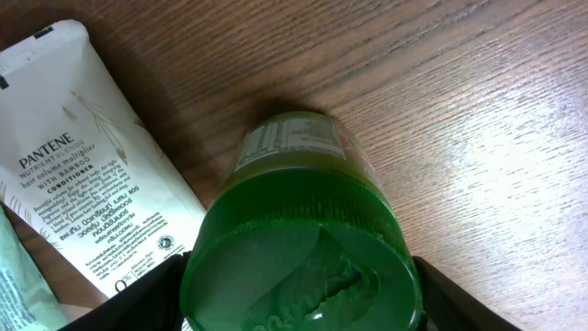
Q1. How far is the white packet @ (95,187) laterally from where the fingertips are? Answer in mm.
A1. 86 to the left

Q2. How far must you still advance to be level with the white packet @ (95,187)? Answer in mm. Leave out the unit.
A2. 41

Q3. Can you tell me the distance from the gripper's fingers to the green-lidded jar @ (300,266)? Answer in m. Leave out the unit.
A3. 0.028

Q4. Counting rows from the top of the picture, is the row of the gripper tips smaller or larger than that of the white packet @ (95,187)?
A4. larger

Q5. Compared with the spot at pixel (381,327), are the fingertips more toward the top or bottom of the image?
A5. top

